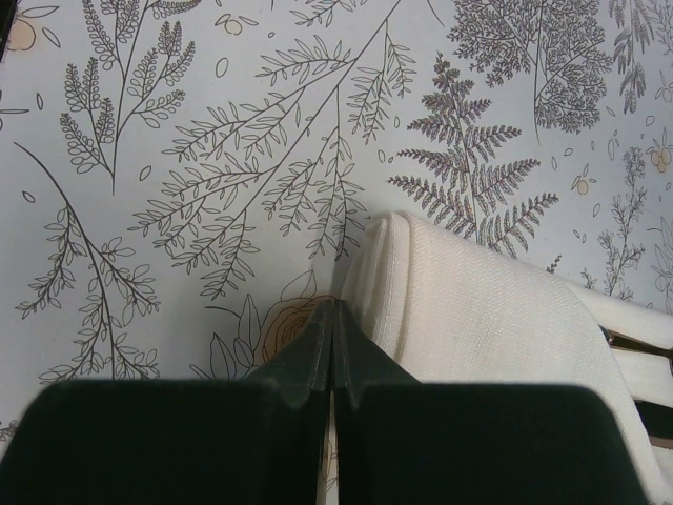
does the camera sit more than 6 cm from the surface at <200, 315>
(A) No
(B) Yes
(B) Yes
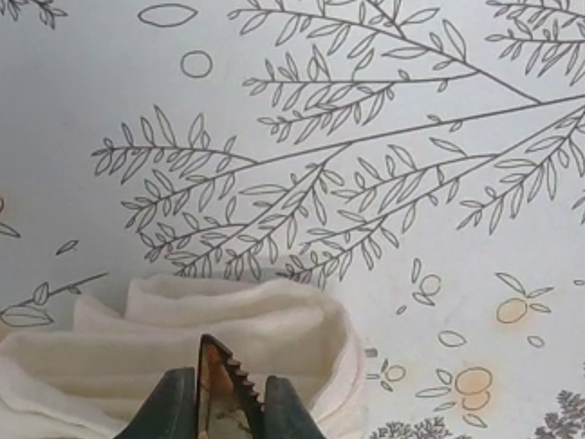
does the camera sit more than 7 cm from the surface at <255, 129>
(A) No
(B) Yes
(B) Yes
